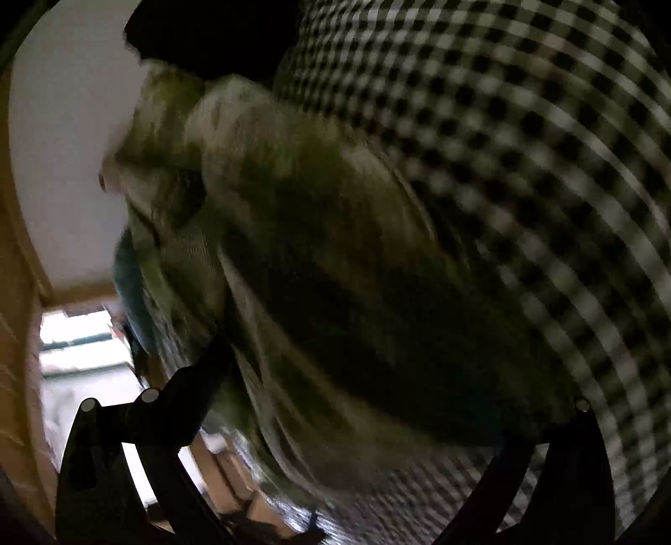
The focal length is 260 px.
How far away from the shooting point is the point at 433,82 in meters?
0.091

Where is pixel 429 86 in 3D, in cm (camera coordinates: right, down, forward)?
(4.5, -8.9, 9.3)

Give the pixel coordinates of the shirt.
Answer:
(318, 268)

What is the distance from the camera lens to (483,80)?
0.071m

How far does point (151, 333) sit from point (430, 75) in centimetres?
101.0

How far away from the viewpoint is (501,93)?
0.222 ft

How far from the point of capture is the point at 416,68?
0.313ft

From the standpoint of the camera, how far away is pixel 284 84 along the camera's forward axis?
0.195m

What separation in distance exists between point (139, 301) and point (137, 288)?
48mm

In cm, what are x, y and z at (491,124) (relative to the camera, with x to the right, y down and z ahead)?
(6.2, -5.9, 7.6)

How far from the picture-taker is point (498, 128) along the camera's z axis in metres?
0.075

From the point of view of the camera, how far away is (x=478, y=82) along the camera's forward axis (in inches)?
2.90

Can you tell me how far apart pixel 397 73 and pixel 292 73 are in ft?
0.434

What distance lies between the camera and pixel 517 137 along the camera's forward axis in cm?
6.9
